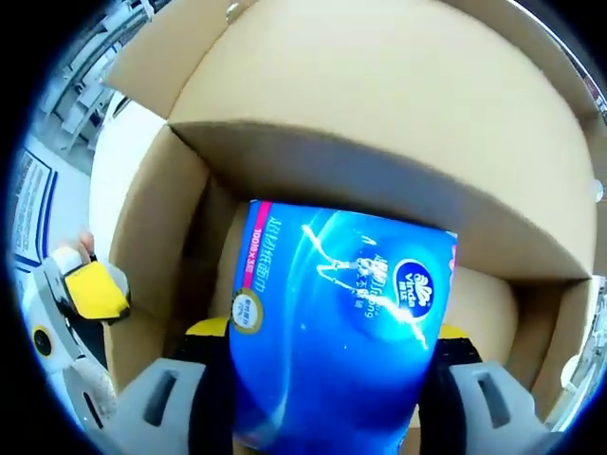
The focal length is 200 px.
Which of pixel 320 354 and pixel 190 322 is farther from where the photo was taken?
pixel 190 322

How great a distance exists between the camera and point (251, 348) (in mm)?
63

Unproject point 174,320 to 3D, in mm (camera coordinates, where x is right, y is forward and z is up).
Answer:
(-86, 87, -54)

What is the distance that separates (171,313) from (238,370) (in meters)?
0.056

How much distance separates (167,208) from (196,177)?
0.021 metres

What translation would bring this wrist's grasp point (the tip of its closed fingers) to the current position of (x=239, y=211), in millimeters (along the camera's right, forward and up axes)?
(-67, 4, 69)

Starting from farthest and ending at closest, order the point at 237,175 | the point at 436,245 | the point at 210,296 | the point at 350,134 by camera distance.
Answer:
the point at 210,296 > the point at 237,175 > the point at 436,245 > the point at 350,134

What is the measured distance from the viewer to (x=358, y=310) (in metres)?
0.062

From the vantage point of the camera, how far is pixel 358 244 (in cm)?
6.7

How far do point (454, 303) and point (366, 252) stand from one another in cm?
11.1

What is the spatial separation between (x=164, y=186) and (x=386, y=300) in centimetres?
9.4

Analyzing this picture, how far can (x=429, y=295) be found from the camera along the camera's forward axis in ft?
0.200

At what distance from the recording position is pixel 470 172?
0.043 metres

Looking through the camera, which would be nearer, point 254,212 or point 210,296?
point 254,212

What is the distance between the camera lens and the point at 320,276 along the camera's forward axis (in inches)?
2.58

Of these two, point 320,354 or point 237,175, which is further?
point 237,175

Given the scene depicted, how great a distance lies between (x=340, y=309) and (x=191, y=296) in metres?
0.095

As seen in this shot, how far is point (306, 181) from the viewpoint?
2.97 inches

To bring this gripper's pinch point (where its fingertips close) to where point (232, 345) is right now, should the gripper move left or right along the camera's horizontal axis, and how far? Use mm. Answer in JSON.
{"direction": "left", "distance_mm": 46}

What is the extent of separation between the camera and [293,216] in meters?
0.069

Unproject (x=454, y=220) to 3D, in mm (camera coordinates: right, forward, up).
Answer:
(53, 65, 4)

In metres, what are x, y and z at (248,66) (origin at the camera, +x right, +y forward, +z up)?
(-0.024, 0.048, 0.056)

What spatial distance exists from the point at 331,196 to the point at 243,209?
0.076 meters

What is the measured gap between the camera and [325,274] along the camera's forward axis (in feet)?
0.215

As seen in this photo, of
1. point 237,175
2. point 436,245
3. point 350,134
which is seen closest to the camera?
point 350,134

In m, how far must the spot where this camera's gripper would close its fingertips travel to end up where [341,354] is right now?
0.069
